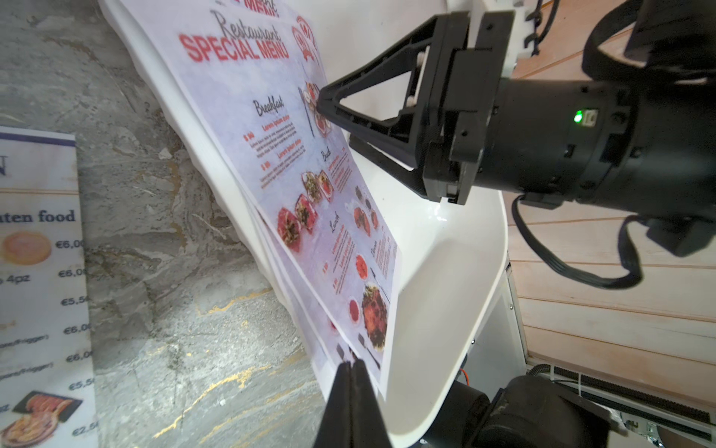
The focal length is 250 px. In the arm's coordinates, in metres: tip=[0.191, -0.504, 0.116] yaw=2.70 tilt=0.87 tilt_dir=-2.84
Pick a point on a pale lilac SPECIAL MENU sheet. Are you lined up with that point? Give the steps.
Pale lilac SPECIAL MENU sheet: pixel (239, 53)
Spot straight below the gripper: (318, 352)
Offset right in the picture: about -0.032 m
Offset up in the picture: about 0.126 m
Picture right, in the arm's axes = (cos(yaw), sin(yaw)) = (cos(2.70), sin(2.70)) = (-0.904, 0.427)
Picture up, in the arm's axes = (-sin(yaw), cos(yaw)) = (-0.427, -0.904)
Move = offset right * picture right + offset up * picture up = -0.032 * (-0.904, 0.427) + 0.126 * (-0.427, -0.904) = (-0.025, -0.128) m
Goal = tip + move = (0.191, -0.504) + (-0.025, -0.128) = (0.166, -0.632) m
Length of the move = sqrt((-0.025)^2 + (-0.128)^2) = 0.130 m
Lined up (within 0.02 m)? 0.130 >= 0.02, so no
